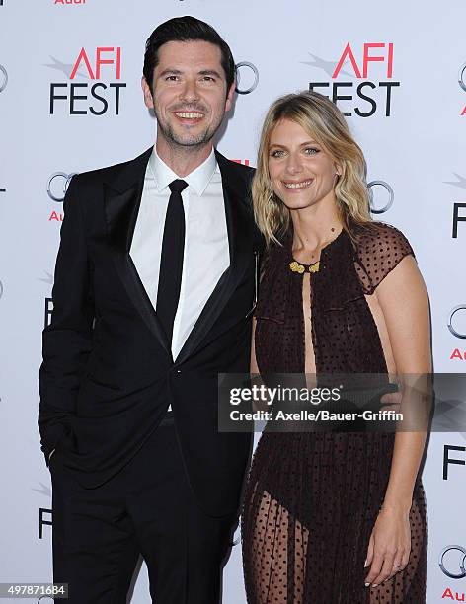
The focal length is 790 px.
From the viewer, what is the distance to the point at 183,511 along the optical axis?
2.31 meters

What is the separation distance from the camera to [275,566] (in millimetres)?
2238

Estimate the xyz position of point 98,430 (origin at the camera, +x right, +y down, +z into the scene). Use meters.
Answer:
(-0.40, 0.38, 2.34)

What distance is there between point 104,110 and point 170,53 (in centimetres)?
68

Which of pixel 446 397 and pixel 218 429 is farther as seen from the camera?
pixel 446 397

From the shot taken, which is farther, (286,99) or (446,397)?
(446,397)

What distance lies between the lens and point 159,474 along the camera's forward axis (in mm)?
2307

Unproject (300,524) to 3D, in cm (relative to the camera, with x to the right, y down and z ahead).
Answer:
(19, 62, 221)

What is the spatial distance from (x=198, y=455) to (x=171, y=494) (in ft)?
0.47

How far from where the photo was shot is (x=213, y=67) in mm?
2439

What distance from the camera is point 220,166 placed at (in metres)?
2.52

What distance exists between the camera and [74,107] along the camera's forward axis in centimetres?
307

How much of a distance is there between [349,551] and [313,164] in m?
1.09

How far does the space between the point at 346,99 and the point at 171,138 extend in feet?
2.45

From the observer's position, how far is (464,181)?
8.84ft

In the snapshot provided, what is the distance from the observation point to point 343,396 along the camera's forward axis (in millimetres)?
2230

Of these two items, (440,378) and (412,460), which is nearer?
(412,460)

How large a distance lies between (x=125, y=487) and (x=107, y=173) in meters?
0.96

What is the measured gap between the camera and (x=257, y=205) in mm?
2473

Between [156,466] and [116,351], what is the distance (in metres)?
0.35

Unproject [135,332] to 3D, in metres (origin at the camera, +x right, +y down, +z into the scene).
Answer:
(-0.28, 0.09, 2.26)
